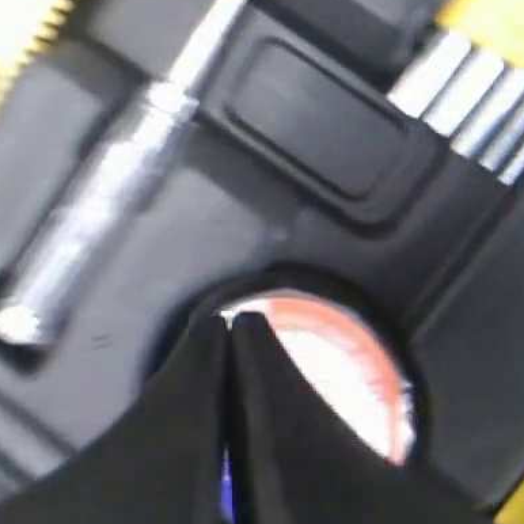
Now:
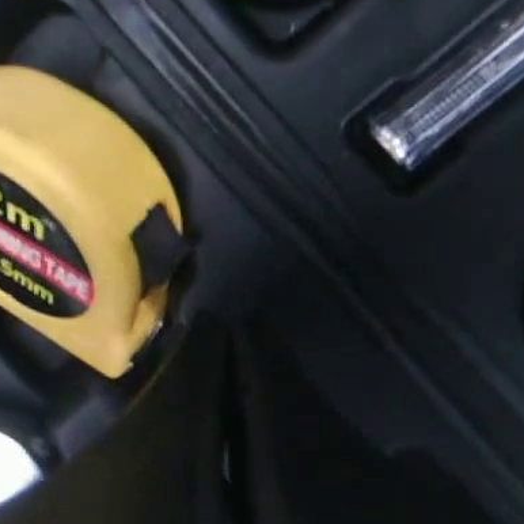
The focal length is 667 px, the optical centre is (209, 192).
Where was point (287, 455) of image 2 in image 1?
on the gripper
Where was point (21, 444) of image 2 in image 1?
out of view
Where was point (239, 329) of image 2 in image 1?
on the gripper
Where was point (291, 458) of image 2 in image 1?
on the gripper
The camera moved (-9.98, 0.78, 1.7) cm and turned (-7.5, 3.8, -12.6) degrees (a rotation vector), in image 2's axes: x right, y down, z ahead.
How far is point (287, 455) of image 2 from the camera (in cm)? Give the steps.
In image 1: it moves with the camera, so can't triangulate
Estimated depth ≈ 7.1 cm
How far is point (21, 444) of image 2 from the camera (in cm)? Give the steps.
In image 1: out of view, so can't triangulate
Estimated depth ≈ 15.8 cm
